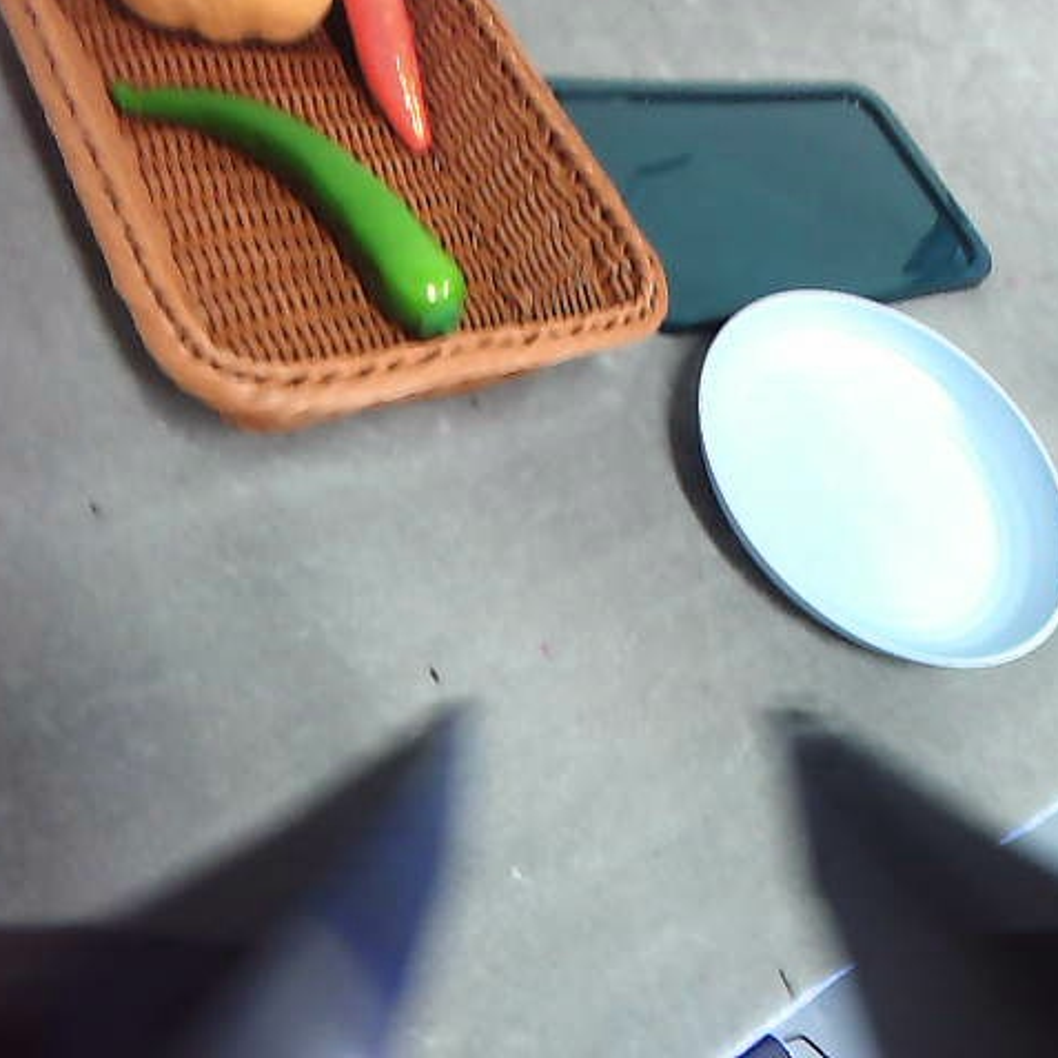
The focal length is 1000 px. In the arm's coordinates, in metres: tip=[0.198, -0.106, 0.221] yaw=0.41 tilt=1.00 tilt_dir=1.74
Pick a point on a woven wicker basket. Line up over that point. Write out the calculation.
Woven wicker basket: pixel (280, 382)
Going straight down, the gripper lands at: (372, 1032)
Error right in the picture ≈ -0.061 m
Error up in the picture ≈ 0.165 m
Picture right, in the arm's axes = (cos(yaw), sin(yaw)) = (cos(0.41), sin(0.41)) = (0.917, 0.399)
Picture up, in the arm's axes = (-sin(yaw), cos(yaw)) = (-0.399, 0.917)
Move = error right · picture right + error up · picture up = -0.061 · (0.917, 0.399) + 0.165 · (-0.399, 0.917) = (-0.122, 0.127) m
New position = tip + move = (0.198, -0.106) + (-0.122, 0.127) = (0.076, 0.021) m
Length of the move = √((-0.122)² + 0.127²) = 0.176 m
Already lined up (within 0.02 m)? 0.176 ≥ 0.02, so no
